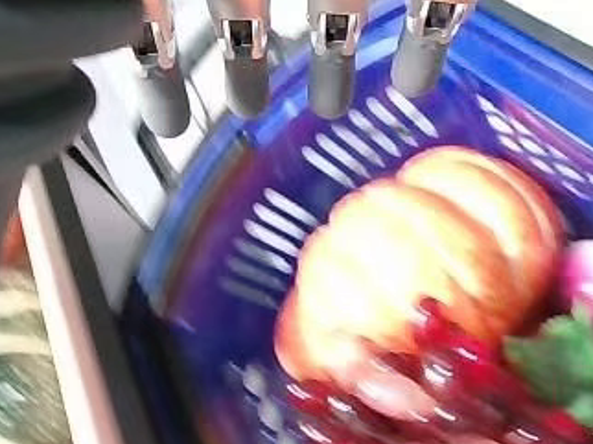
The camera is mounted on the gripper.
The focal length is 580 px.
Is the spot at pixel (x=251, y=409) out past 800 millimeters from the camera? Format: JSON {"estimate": false}
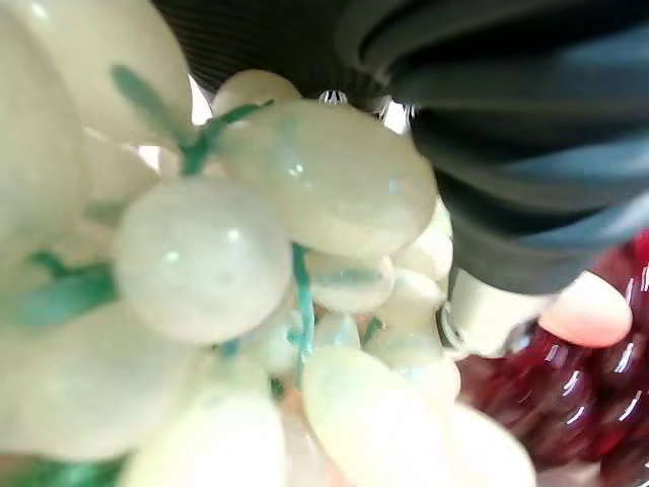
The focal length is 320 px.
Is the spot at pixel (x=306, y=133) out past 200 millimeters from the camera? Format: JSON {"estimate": false}
